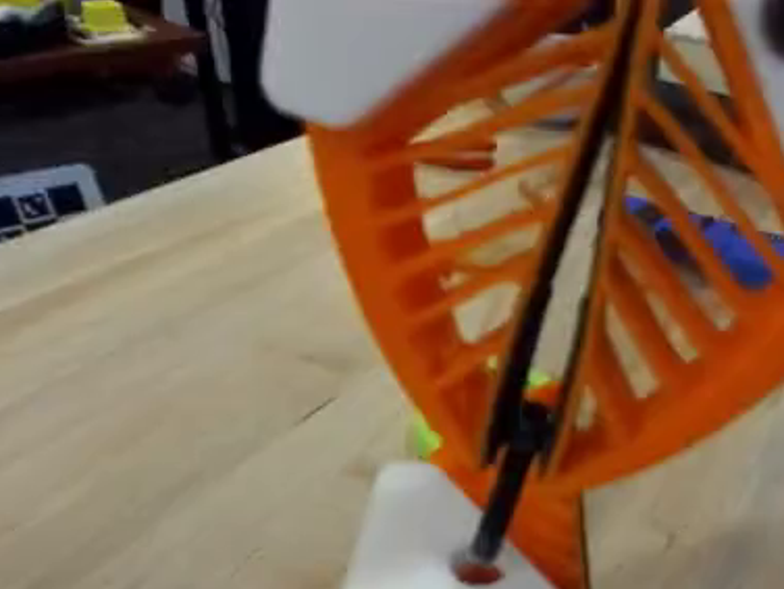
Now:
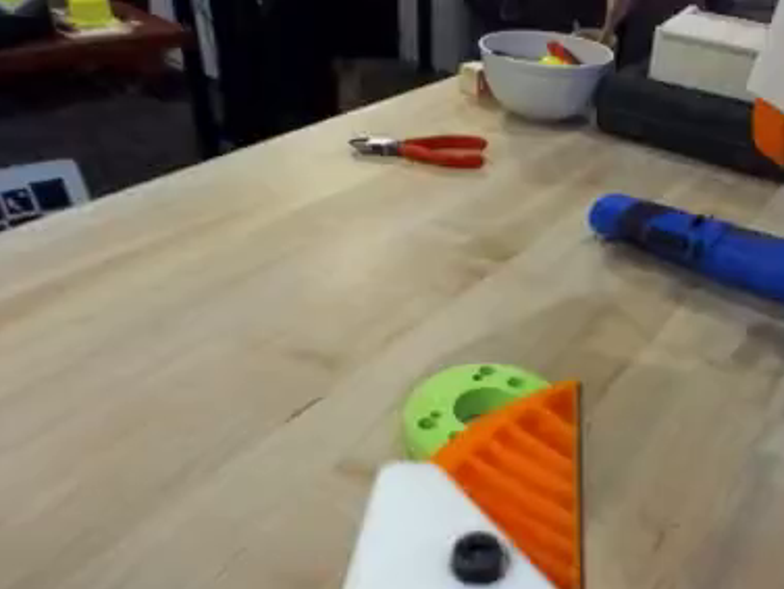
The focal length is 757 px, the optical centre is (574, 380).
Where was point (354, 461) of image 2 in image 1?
[364, 462]
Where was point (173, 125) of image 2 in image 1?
[186, 130]
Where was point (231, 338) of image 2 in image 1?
[244, 340]
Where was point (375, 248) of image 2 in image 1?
hidden
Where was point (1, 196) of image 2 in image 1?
[17, 201]
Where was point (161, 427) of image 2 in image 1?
[174, 429]
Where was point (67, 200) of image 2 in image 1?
[82, 205]
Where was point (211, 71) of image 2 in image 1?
[223, 76]
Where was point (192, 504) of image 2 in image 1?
[205, 505]
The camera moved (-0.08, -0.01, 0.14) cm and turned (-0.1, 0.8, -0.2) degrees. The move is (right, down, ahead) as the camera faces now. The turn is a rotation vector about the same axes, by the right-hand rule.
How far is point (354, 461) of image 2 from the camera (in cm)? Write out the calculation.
In image 1: (364, 462)
Lens distortion: small
Without the rotation = (364, 462) rotated by (0.1, -0.8, 0.2) degrees = (352, 460)
Shift in x = 352 − 354 = -2 px, too small to triangulate
Depth ≈ 39.9 cm
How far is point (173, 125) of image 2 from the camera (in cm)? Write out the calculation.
In image 1: (186, 130)
Lens distortion: small
Without the rotation = (186, 130) rotated by (0.1, -0.8, 0.2) degrees = (173, 125)
Shift in x = 173 − 173 = 0 px, too small to triangulate
Depth ≈ 319.5 cm
